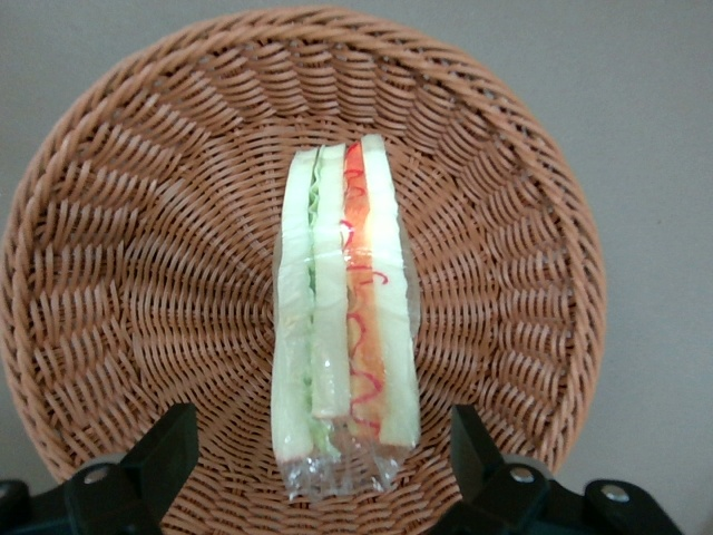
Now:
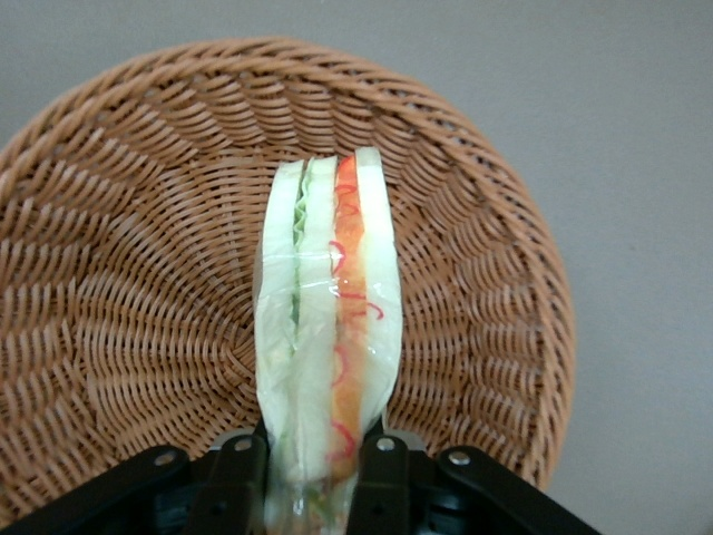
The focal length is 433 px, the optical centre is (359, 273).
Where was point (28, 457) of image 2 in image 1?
[82, 407]
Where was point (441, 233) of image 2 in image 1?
[475, 202]
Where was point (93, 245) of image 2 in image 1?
[140, 210]
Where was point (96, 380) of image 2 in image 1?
[141, 339]
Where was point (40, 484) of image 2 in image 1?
[93, 433]
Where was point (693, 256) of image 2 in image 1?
out of view
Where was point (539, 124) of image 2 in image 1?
[571, 99]
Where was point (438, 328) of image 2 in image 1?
[470, 294]
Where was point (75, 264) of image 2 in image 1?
[123, 227]
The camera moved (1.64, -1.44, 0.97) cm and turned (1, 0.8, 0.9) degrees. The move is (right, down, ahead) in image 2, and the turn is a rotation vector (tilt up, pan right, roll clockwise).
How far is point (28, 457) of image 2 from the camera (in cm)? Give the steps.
Match in image 1: (82, 407)
Lens distortion: small
Corrected for the turn = (82, 407) rotated by (-1, -0.8, -0.9) degrees = (74, 421)
Disparity in x = 74 - 28 = 46 px
Pixels from centre = 74 - 359 = -285 px
Depth = (focal length · move right - pixels from centre · move ahead) / disparity = (433 · 1.64 - (-285) · 0.97) / 46 = (710.12 - (-276.45)) / 46 = 986.57 / 46 = 21.4 cm
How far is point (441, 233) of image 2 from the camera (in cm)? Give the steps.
Match in image 1: (475, 202)
Lens distortion: small
Corrected for the turn = (475, 202) rotated by (-1, -0.8, -0.9) degrees = (467, 208)
Disparity in x = 467 - 441 = 26 px
Pixels from centre = 467 - 359 = 108 px
Depth = (focal length · move right - pixels from centre · move ahead) / disparity = (433 · 1.64 - 108 · 0.97) / 26 = (710.12 - 104.76) / 26 = 605.36 / 26 = 23.3 cm
